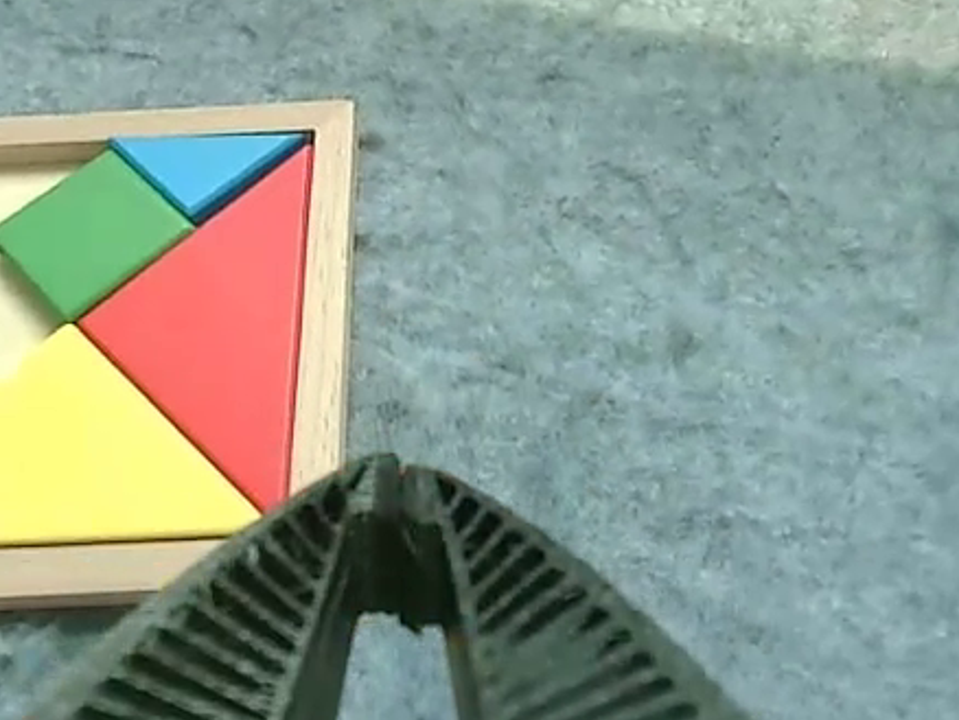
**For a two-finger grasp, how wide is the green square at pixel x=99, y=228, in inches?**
1.4 inches

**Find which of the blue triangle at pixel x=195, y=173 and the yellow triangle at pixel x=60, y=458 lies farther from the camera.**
the blue triangle

